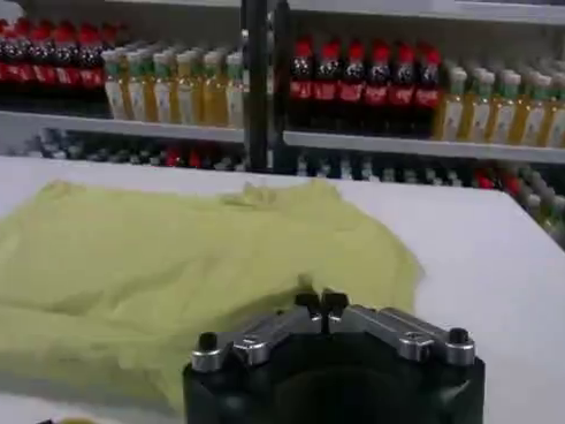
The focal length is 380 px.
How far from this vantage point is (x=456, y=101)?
3.333ft

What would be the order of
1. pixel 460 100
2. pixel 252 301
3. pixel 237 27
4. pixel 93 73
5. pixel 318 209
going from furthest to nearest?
pixel 237 27, pixel 93 73, pixel 460 100, pixel 318 209, pixel 252 301

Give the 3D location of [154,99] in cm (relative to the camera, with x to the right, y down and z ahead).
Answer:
(-37.6, -33.2, 116.6)

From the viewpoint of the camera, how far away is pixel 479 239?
18.94 inches

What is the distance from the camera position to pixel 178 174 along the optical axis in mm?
643

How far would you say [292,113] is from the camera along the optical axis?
111.6 cm

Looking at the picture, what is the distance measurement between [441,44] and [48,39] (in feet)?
3.937

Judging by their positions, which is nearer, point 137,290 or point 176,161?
point 137,290

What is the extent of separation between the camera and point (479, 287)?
39.3 centimetres

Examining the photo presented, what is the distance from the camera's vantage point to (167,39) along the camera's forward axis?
1355 millimetres

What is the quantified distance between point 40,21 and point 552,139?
167.4 cm

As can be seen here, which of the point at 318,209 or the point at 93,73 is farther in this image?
the point at 93,73

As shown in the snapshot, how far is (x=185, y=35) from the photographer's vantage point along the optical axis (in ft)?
4.445

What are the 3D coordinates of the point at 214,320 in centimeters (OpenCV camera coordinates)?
(-5.7, 9.2, 32.7)

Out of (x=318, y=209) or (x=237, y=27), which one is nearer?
(x=318, y=209)

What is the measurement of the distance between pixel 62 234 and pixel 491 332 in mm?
480

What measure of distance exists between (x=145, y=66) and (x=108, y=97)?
0.474ft

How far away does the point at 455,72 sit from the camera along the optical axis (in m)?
1.006

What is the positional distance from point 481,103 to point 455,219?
2.105 ft

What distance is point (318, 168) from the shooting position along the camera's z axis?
1281mm

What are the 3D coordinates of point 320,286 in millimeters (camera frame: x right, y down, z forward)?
(39, 76, 387)

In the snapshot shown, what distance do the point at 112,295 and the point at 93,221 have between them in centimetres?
16.5

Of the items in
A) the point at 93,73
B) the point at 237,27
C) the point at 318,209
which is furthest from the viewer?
the point at 237,27
